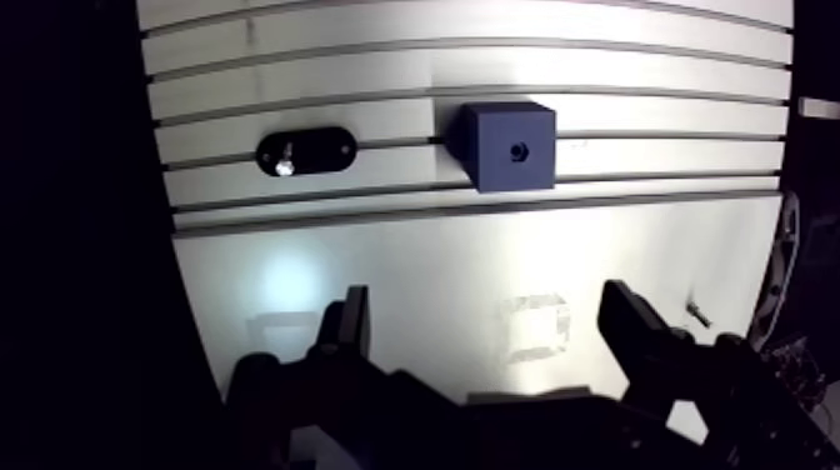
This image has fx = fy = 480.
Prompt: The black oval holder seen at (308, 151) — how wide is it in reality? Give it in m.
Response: 0.046 metres.

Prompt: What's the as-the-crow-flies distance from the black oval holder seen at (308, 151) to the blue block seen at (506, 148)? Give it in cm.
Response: 19.4 centimetres.

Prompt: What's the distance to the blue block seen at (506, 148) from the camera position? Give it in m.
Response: 0.419 metres.

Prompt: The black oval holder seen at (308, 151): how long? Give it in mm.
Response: 107 millimetres.

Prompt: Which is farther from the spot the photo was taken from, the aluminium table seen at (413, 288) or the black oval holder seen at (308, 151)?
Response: The aluminium table.

